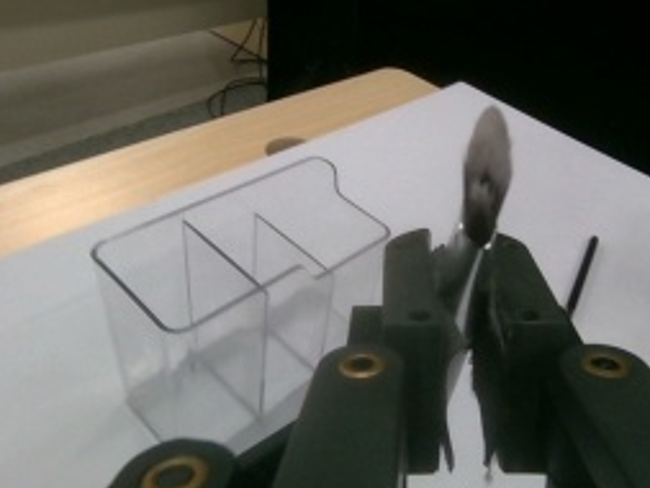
Work out how far the point at 512,217 is from the point at 88,147. (in millimetres)

About 1475 mm.

From where this photo was taken, how far away is the point at 512,217 (millimetres)?

About 455 mm.

Quick one: how much further out is the point at 435,62 than the point at 209,391 (millimetres)?

About 1076 mm.

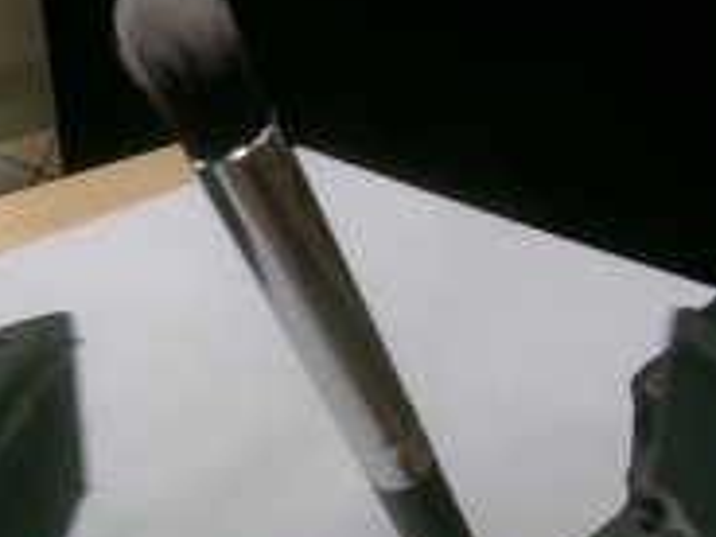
Work out how far the point at 647,344 is from the point at 608,484. (in millimetres)

About 115 mm.

From where this photo was taken, how far away is the point at 647,344 (millimetres)?

About 423 mm.

Quick one: how much further out is the point at 29,107 than the point at 492,165 (millimetres)?

About 622 mm.

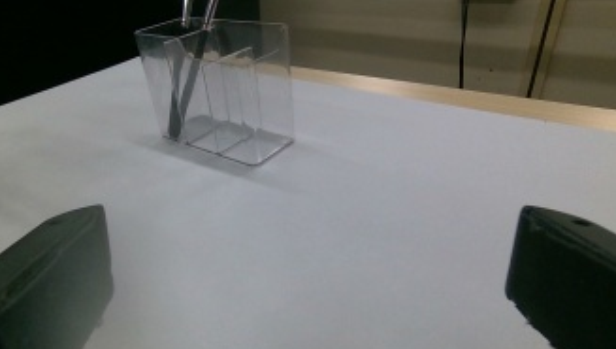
Work out how far the point at 36,80 is from the point at 63,91. (in millimetres)

About 376 mm.

From where this photo was taken, how far away is the point at 500,34 (millimetres)?

About 1359 mm.

Quick one: how much further out is the point at 36,80 than the point at 356,348 (millimetres)?

About 635 mm.

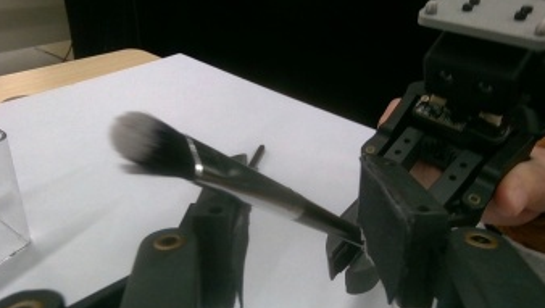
Work out how far the point at 505,2 is from the point at 92,120. (in millimetres)

About 367 mm.

From where this photo was taken, how far away is the point at 413,71 (millimetres)?

About 880 mm.

Quick one: how much further out is the point at 255,97 than the point at 494,15 (millimetres)?

About 351 mm.

